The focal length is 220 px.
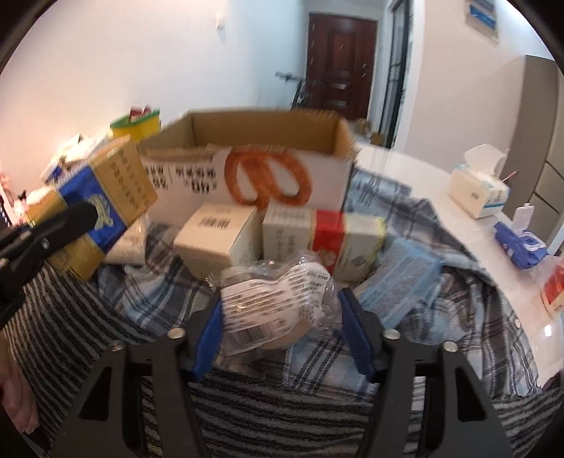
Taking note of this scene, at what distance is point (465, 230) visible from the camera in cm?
24.1

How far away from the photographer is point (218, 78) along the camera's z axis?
1059mm

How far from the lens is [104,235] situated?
101 mm

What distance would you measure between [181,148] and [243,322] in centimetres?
25.1

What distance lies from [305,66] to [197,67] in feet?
10.215

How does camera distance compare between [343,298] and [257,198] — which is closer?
[343,298]

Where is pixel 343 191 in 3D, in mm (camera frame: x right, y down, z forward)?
(44, -31, 148)

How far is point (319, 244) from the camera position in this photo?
151mm

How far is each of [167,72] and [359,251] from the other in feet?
3.592

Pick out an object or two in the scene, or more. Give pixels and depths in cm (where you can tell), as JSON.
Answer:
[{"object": "plaid cloth", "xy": [440, 310], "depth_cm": 13.6}, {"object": "label", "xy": [278, 299], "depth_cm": 10.6}, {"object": "tissue box", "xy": [479, 190]}]

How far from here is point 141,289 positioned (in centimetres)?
14.4

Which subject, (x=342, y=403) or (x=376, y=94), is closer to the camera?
(x=342, y=403)

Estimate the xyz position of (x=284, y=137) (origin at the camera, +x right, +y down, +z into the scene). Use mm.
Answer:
(5, -122, 251)

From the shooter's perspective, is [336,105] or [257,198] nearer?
[257,198]

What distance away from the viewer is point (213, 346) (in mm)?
82

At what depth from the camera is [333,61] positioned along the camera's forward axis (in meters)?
2.816

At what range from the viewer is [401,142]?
4.404 ft

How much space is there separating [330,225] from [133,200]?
13.6 centimetres
